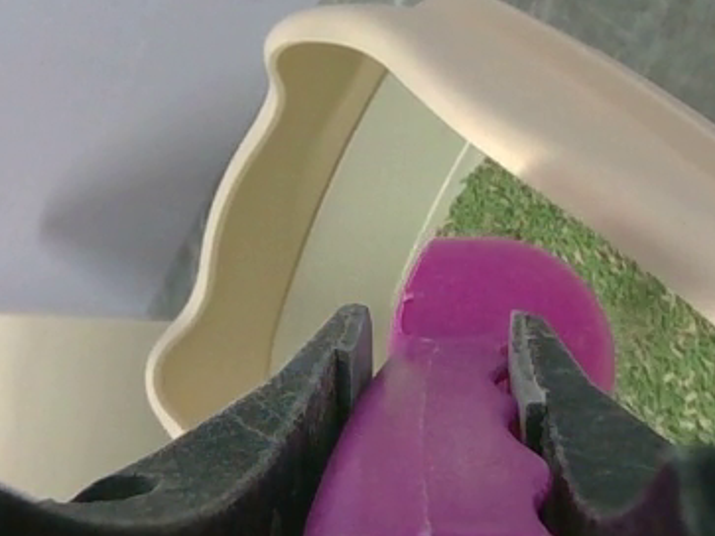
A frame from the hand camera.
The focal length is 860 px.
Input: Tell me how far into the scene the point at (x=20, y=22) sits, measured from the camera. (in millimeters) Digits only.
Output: 616
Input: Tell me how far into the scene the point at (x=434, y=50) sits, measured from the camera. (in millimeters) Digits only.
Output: 309
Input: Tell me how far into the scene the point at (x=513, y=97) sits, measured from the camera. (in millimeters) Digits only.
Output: 280
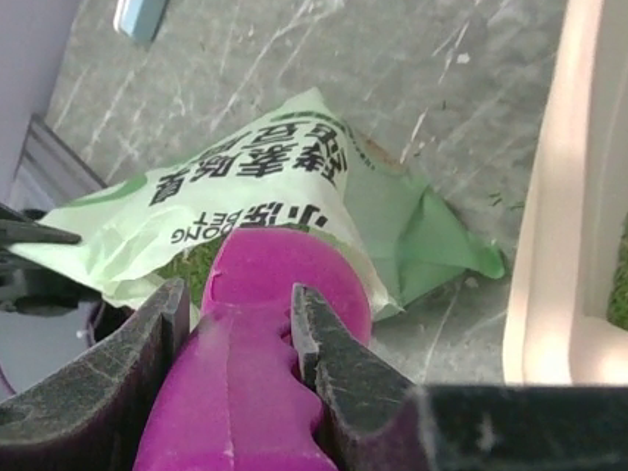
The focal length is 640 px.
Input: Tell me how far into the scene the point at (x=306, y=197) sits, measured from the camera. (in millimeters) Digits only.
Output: 250
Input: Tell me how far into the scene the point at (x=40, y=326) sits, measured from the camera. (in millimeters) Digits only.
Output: 730
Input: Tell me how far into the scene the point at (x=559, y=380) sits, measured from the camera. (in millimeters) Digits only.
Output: 276
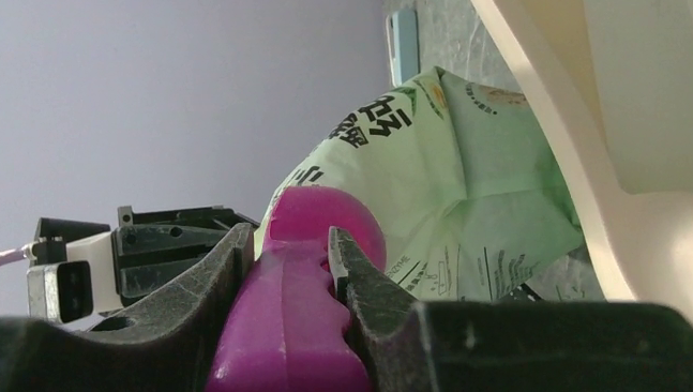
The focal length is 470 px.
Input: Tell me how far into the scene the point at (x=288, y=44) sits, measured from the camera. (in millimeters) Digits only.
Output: 779
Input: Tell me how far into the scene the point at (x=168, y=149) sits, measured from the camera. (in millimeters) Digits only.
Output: 798
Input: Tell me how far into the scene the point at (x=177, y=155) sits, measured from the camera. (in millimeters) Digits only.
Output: 803
